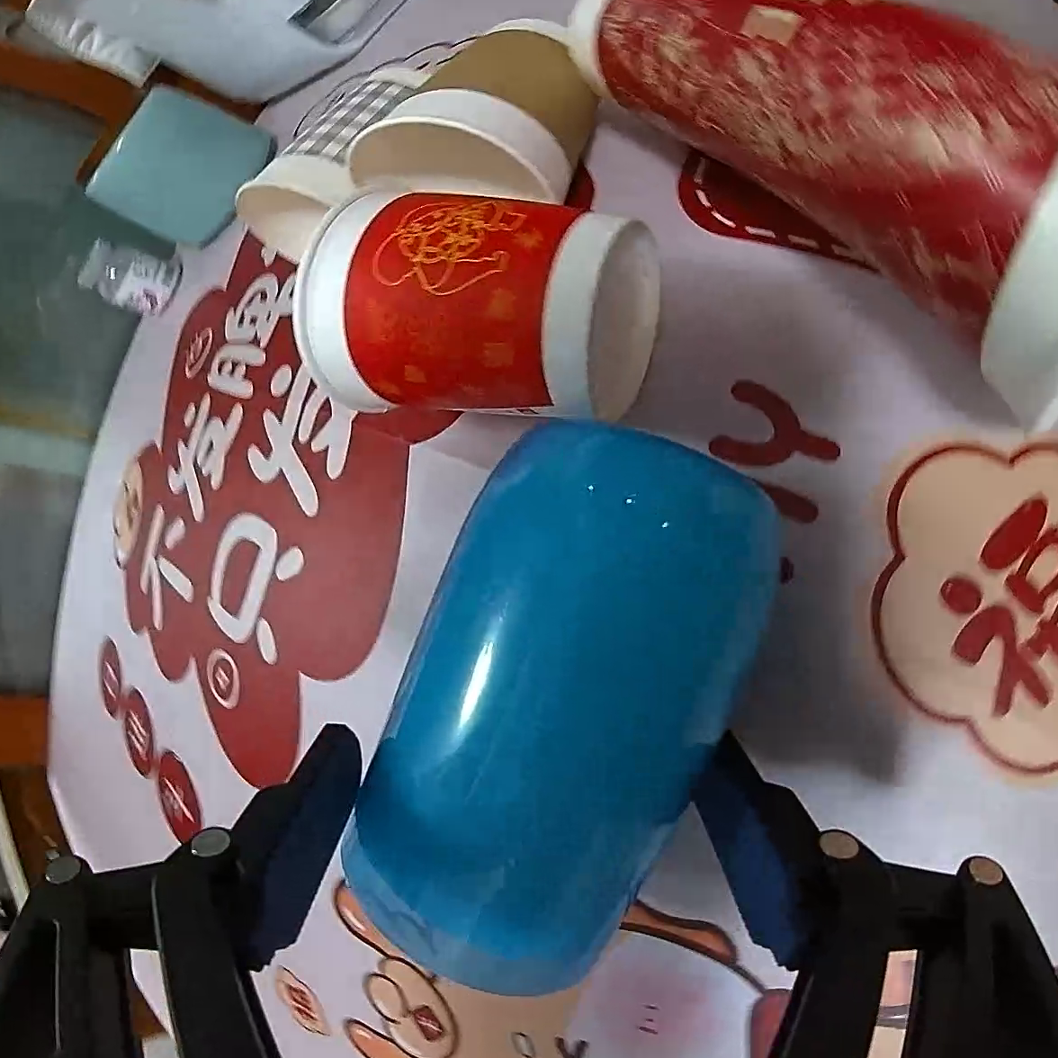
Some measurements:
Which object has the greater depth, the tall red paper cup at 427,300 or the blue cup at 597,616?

tall red paper cup

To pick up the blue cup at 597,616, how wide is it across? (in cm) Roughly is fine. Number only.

6

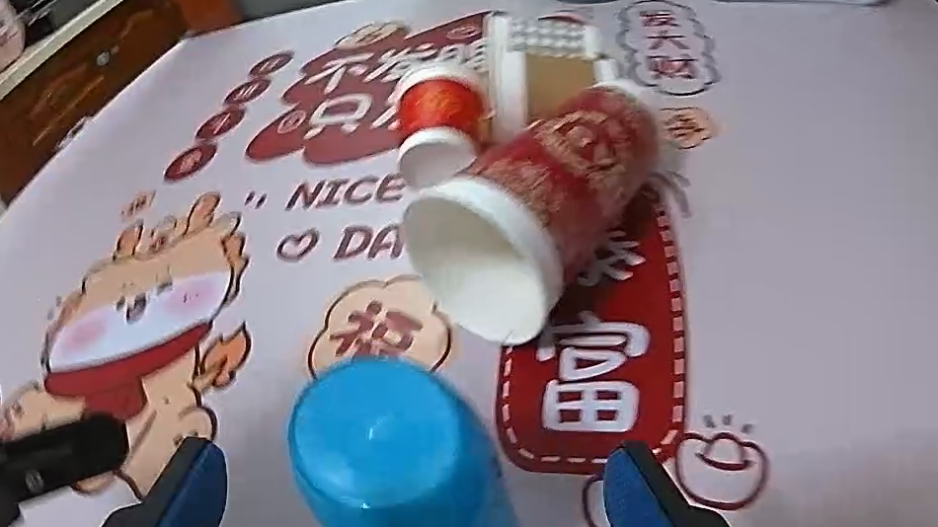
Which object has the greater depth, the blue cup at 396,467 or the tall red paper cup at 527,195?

tall red paper cup

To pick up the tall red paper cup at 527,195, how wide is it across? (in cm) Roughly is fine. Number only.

7

